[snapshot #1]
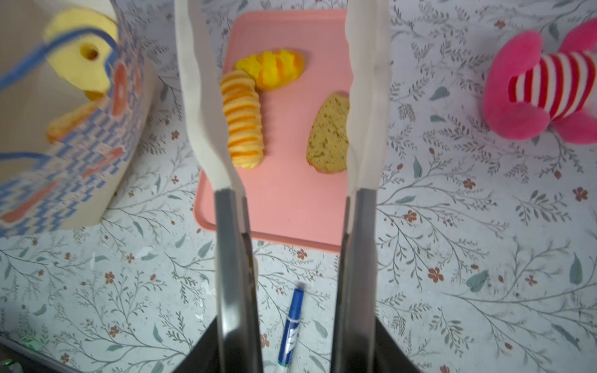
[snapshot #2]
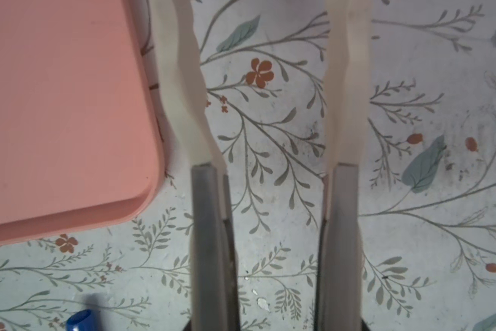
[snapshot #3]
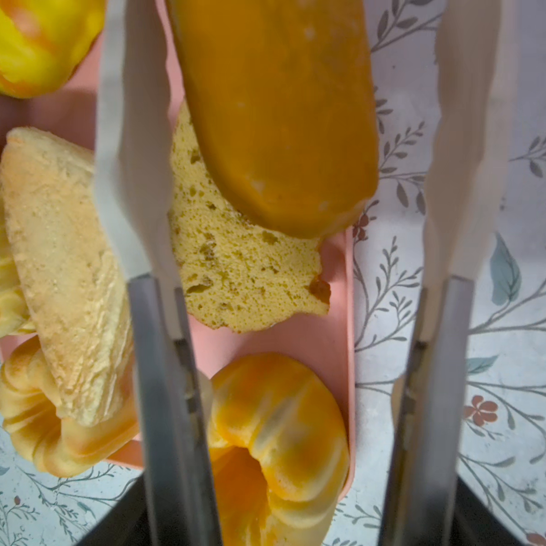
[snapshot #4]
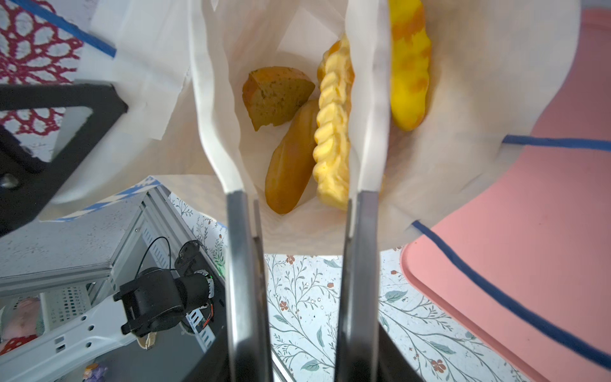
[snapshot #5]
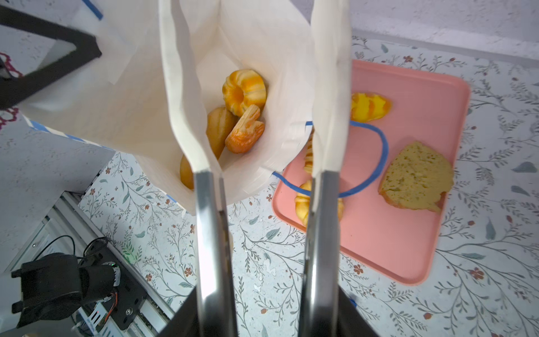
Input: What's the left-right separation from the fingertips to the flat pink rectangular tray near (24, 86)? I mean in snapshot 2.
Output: The sideways correction needed to align the end effector with the flat pink rectangular tray near (24, 86) is 148 millimetres left.
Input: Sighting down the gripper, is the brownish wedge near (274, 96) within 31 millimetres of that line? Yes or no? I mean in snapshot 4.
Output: no
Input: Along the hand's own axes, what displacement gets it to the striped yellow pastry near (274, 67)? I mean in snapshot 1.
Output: Along the gripper's own axes, the striped yellow pastry near (274, 67) is offset from the fingertips by 30 millimetres left, 89 millimetres up and 309 millimetres forward.
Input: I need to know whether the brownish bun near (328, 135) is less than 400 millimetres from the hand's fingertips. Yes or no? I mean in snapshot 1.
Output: yes
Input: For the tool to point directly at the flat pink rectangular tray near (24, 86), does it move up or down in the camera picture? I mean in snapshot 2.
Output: From the wrist cam's viewpoint, getting the tool on the flat pink rectangular tray near (24, 86) means going up.
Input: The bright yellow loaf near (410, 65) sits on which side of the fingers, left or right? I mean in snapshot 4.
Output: The lateral correction needed for the bright yellow loaf near (410, 65) is to the right.
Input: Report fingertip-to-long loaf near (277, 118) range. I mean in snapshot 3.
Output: Measured from the fingertips, the long loaf near (277, 118) is 86 millimetres away.
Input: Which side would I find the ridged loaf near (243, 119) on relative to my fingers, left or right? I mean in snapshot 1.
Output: To grasp the ridged loaf near (243, 119), the jaws have to slide left.
